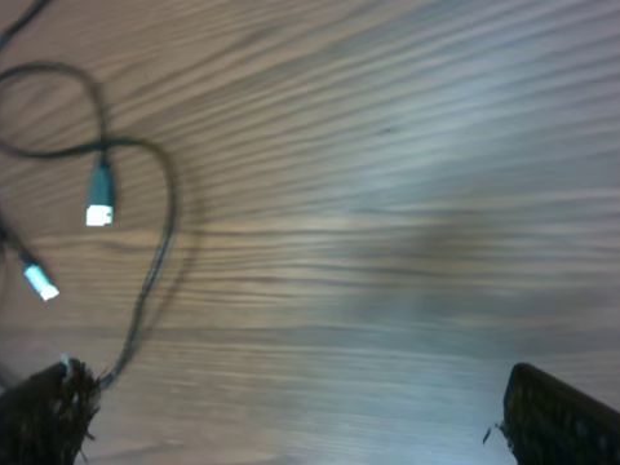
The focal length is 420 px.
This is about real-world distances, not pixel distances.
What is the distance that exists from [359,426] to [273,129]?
19.6cm

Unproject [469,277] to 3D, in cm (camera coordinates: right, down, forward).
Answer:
(9.0, 2.5, 23.8)

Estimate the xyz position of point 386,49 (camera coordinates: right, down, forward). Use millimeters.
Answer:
(44, -105, 241)

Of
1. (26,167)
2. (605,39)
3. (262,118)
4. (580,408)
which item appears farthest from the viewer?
(26,167)

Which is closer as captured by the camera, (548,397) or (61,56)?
(548,397)

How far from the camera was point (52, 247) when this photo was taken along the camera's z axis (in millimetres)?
332

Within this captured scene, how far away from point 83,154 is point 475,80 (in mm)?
278

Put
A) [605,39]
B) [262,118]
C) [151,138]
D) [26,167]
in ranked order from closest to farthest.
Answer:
[605,39] < [262,118] < [151,138] < [26,167]

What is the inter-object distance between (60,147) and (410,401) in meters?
0.313

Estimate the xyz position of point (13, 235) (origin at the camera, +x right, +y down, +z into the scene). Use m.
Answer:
(-0.248, 0.003, 0.345)

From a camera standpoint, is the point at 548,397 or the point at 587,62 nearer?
the point at 548,397

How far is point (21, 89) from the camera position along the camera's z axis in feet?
1.077

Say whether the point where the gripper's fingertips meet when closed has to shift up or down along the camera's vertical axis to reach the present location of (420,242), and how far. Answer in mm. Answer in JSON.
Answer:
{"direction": "up", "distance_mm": 29}

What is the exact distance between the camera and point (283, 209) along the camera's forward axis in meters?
0.269

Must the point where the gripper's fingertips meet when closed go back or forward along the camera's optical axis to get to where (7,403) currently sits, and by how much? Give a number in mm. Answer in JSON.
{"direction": "back", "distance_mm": 26}

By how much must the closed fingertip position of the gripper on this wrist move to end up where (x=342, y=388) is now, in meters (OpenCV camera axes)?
(0.023, 0.065, 0.172)

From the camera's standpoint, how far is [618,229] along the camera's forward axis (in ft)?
0.703

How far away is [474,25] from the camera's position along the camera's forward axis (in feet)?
0.742

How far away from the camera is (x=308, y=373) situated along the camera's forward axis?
274 millimetres

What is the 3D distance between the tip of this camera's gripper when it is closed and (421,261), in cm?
16.5

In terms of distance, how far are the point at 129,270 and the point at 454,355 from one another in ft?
0.761

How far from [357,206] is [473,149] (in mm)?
72

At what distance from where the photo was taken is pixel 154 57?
0.946ft

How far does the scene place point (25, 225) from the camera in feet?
1.113

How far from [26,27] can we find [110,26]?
8.3cm

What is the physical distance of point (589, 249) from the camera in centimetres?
21.9

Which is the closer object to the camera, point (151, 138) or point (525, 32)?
point (525, 32)
